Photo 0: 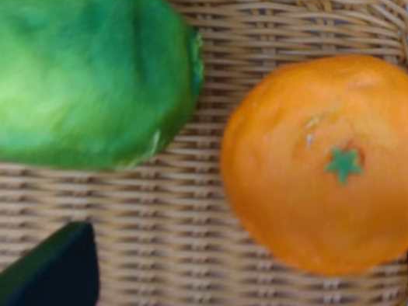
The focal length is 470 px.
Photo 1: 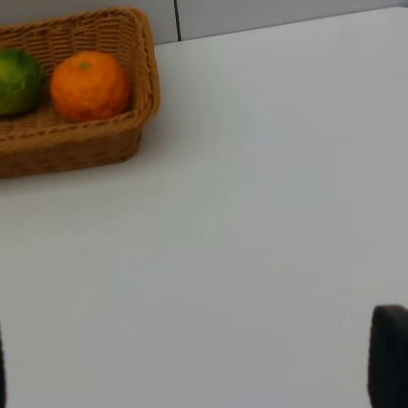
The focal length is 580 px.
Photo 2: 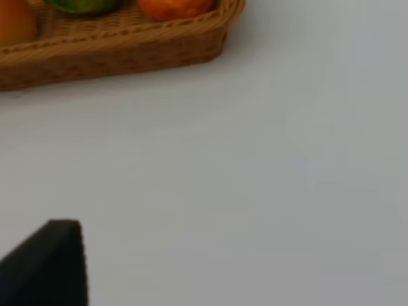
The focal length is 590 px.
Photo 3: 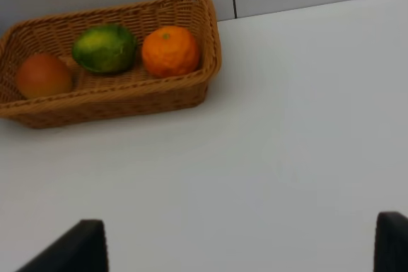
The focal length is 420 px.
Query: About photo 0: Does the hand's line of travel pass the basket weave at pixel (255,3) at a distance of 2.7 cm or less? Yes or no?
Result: no
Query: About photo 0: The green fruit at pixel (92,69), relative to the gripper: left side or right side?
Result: From what I can see, left.
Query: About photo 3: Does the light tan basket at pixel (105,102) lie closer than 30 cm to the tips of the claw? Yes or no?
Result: no
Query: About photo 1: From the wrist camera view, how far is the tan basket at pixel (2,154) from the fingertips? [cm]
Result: roughly 42.5 cm
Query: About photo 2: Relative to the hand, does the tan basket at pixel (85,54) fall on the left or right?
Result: That's left.
